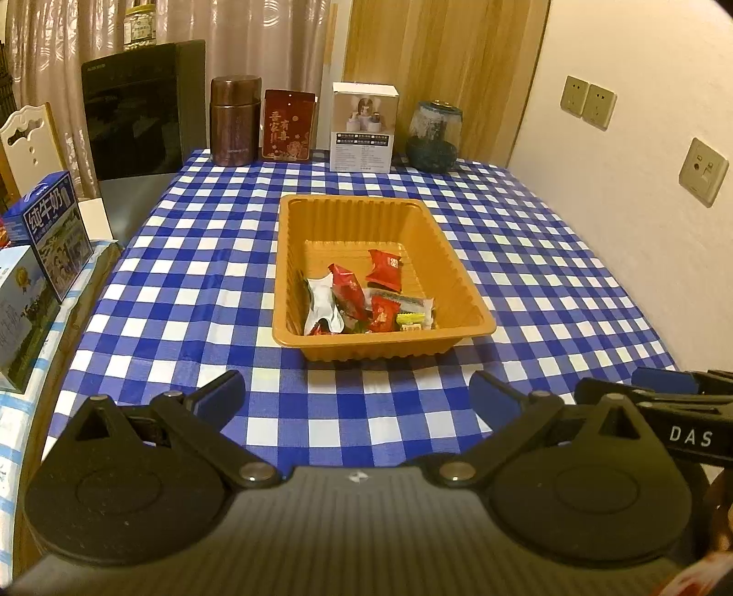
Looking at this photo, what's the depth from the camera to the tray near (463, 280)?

I'd say 14.6 inches.

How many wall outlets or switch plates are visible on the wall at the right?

Three plates

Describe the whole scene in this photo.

A table with a blue-and-white checkered cloth stands against a wall, with an orange-yellow plastic basket of small wrapped packets on it. A dark brown canister, a red package, a white box and a glass container are lined up at the far end, in front of a curtain and a wooden panel. Black gripper parts fill the bottom of the view, and some cartons sit on another surface at the left.

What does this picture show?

It shows a robotic gripper's view of a checkered table holding a plastic basket with a few wrapped snacks inside.

